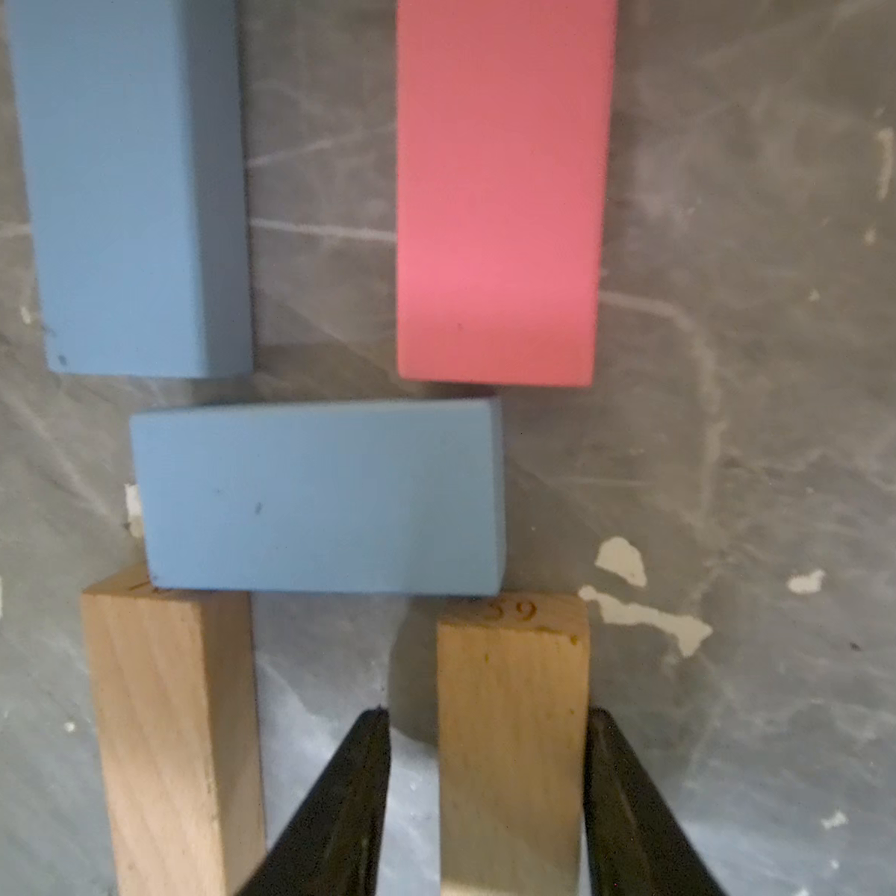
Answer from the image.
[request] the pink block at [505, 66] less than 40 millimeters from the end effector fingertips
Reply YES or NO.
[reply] NO
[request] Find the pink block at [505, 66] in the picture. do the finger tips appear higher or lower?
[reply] lower
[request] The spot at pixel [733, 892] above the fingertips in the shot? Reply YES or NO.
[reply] NO
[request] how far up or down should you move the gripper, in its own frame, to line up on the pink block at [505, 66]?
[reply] up: 100 millimeters
